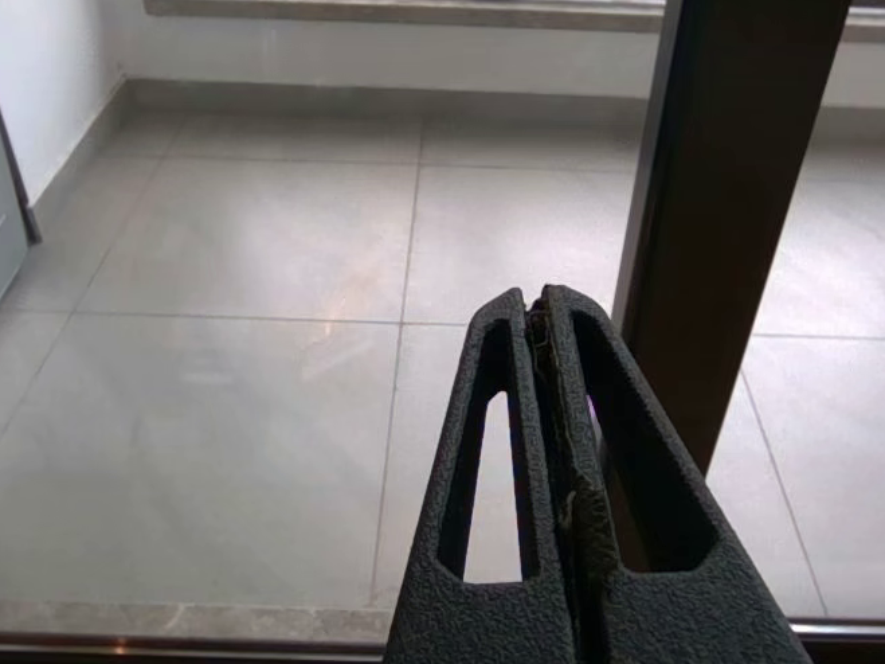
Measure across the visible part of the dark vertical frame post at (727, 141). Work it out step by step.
Real span ~ 10.2 cm
Endpoints: (649, 118), (800, 164)
Span in the image = sqrt((800 - 649)**2 + (164 - 118)**2) = 158 px
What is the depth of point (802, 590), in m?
1.190
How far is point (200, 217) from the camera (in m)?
1.822
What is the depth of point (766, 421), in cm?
142.8
